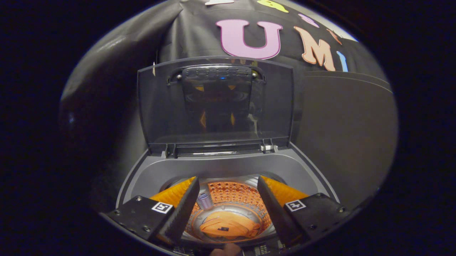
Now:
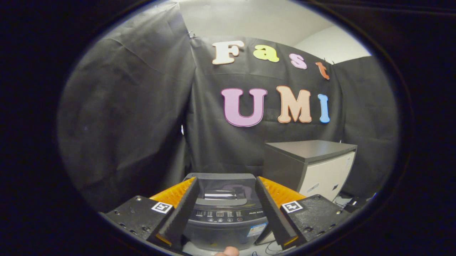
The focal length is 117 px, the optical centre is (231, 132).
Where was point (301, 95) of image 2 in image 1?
[321, 43]
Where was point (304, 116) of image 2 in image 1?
[328, 64]
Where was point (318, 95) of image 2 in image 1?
[337, 51]
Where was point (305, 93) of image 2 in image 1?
[325, 44]
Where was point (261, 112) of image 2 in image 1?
[277, 45]
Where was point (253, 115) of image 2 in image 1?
[267, 47]
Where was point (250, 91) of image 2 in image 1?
[260, 23]
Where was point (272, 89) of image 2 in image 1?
[287, 28]
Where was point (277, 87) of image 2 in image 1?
[294, 27]
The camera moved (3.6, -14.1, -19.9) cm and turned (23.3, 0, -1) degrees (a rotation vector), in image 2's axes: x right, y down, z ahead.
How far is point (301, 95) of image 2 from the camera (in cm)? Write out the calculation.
Same point in image 1: (321, 43)
Lens distortion: too large to triangulate
Depth by eye ~ 72.3 cm
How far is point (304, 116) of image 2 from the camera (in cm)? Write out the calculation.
Same point in image 1: (328, 64)
Lens distortion: too large to triangulate
Depth by eye ~ 72.9 cm
